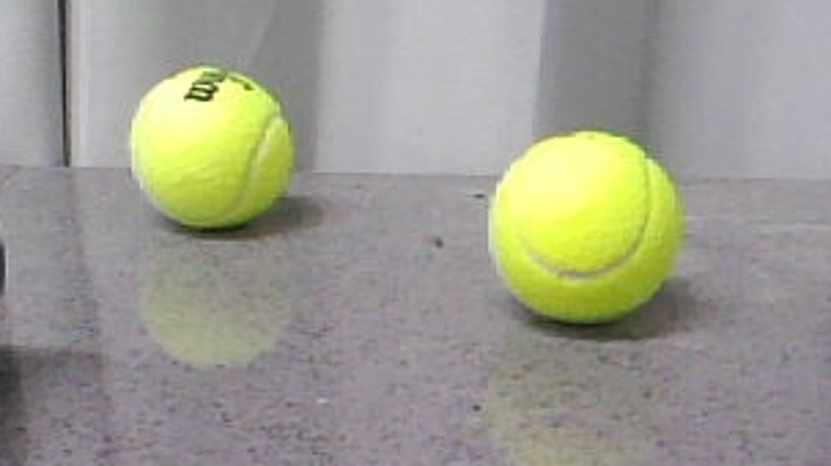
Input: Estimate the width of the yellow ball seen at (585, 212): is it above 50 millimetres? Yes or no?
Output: Yes.
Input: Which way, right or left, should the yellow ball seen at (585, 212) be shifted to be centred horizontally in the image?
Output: Left.
